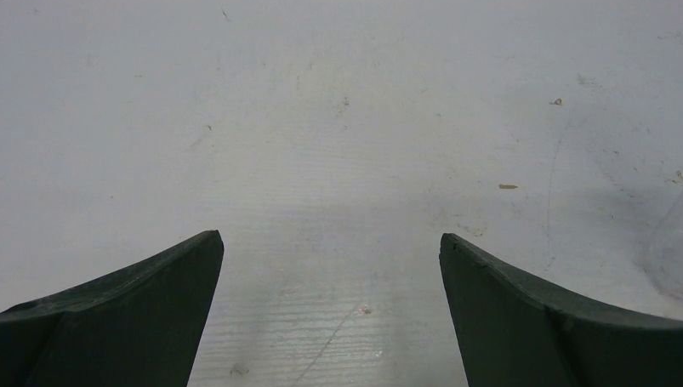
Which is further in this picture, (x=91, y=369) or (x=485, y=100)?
(x=485, y=100)

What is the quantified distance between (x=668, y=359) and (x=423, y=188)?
0.623 ft

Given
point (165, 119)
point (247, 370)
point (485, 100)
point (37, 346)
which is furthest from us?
point (485, 100)

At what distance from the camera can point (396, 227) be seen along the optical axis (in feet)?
0.725

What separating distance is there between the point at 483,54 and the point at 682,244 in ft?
0.615

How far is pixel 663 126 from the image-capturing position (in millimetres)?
271

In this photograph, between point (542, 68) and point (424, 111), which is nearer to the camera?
point (424, 111)

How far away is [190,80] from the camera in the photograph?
0.877ft

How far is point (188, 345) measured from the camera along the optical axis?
4.62 inches

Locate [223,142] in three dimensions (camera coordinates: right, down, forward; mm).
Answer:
(-78, -34, 243)

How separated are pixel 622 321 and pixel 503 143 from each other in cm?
21.1

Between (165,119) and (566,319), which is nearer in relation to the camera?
(566,319)

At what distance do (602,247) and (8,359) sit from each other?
268 mm

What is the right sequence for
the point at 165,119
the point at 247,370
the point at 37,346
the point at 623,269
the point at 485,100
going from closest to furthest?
the point at 37,346
the point at 247,370
the point at 623,269
the point at 165,119
the point at 485,100

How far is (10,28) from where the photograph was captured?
282 millimetres

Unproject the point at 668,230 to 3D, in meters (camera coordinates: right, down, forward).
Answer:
(0.208, 0.023, 0.230)

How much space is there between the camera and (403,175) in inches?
9.38

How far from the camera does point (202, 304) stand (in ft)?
0.422

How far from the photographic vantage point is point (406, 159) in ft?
0.802

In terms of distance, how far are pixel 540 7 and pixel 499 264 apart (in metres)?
0.321

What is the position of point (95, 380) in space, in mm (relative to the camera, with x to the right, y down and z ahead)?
(-50, 38, 74)

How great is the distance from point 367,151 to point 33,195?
8.11 inches

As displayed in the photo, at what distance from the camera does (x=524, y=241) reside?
221 millimetres
